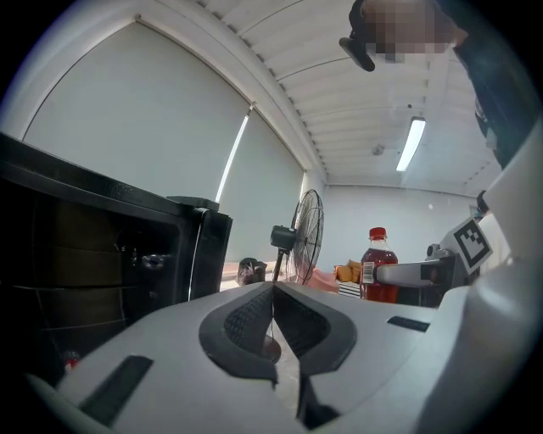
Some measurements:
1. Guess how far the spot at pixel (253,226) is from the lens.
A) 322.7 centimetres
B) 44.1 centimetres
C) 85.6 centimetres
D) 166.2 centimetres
D
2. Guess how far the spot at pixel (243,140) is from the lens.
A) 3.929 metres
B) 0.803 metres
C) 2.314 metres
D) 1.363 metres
D
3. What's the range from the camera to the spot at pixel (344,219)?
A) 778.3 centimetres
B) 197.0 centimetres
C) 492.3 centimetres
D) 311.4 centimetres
D
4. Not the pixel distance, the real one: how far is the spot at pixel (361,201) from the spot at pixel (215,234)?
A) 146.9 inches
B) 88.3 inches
A
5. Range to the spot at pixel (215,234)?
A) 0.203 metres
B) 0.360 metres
A
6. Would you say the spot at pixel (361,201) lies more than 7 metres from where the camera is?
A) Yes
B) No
B
